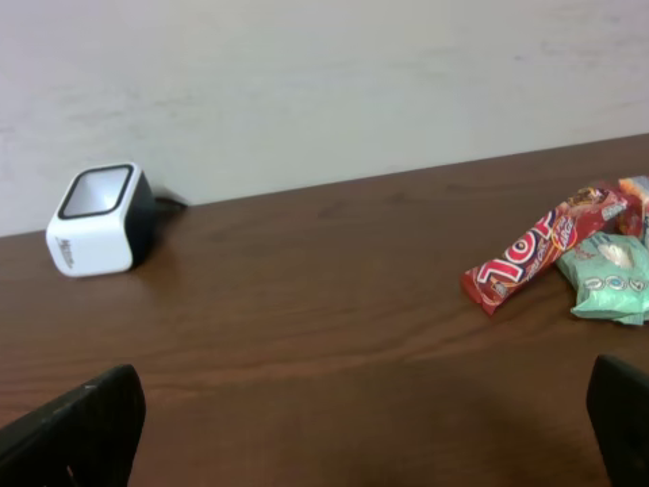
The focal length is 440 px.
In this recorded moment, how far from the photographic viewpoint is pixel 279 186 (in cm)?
60.2

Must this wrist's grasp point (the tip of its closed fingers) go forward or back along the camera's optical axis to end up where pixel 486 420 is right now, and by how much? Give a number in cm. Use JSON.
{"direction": "forward", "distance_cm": 16.6}

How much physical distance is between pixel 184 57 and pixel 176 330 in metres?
0.322

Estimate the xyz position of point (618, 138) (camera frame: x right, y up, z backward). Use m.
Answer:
(0.400, 0.143, -0.563)

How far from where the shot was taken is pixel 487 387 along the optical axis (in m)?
0.280

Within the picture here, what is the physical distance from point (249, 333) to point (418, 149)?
1.119 feet

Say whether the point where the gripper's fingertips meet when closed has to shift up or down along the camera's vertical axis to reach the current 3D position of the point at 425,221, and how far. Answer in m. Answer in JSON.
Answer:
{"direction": "up", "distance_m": 0.059}

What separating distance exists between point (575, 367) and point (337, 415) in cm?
16.1

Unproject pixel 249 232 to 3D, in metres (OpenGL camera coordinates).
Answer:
(-0.087, 0.014, -0.524)

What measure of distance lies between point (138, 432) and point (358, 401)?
8.42 inches

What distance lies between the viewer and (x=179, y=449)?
28.9cm

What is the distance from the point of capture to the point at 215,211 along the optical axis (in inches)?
23.15

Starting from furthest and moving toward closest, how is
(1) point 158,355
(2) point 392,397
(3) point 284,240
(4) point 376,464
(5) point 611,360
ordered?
(3) point 284,240, (1) point 158,355, (2) point 392,397, (4) point 376,464, (5) point 611,360

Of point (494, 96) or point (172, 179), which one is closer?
point (494, 96)

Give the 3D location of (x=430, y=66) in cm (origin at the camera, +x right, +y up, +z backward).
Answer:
(12.9, 21.5, -52.3)

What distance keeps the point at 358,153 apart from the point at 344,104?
0.217 ft

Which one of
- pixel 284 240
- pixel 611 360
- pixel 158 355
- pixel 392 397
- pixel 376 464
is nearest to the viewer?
pixel 611 360

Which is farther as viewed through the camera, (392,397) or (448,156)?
(448,156)

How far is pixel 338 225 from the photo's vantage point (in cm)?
49.9

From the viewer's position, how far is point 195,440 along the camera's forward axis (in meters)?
0.292

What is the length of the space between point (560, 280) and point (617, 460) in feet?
1.006

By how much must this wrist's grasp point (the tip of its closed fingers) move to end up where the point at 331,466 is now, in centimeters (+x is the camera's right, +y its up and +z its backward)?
(-0.2, -9.6, -16.3)

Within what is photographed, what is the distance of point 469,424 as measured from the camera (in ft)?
0.856

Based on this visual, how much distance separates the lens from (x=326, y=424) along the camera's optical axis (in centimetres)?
28.3

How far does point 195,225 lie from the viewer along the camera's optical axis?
56.3 cm

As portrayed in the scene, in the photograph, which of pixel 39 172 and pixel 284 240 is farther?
pixel 39 172

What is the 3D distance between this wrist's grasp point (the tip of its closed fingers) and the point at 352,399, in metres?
0.213
